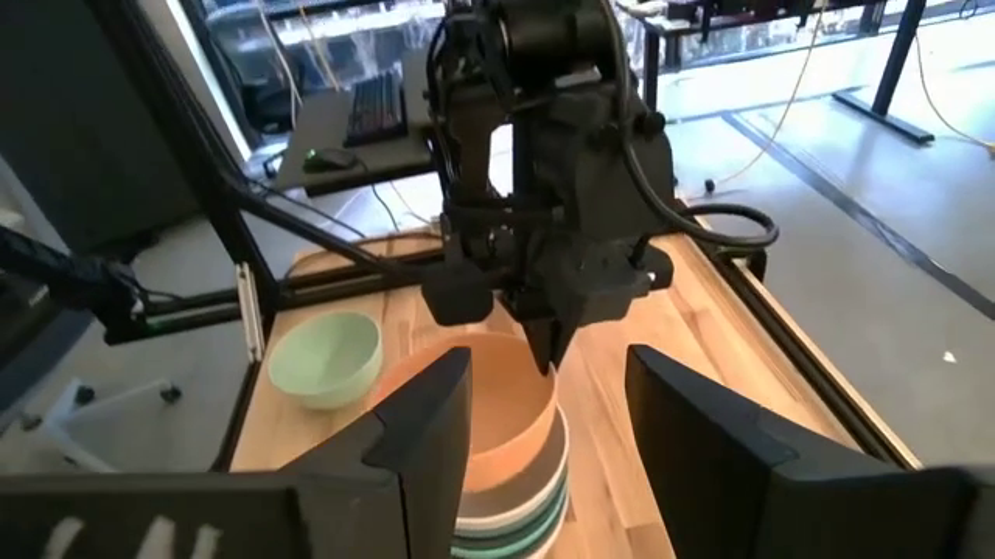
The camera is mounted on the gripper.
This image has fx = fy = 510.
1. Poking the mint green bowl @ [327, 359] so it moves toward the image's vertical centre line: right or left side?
left
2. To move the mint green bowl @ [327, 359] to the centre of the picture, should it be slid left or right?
right
